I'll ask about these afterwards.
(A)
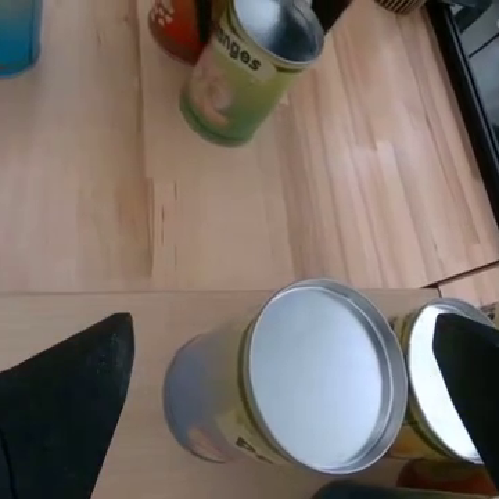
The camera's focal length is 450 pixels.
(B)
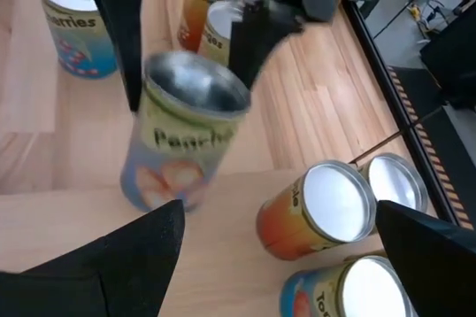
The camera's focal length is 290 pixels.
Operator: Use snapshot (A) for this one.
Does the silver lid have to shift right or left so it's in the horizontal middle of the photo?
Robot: left
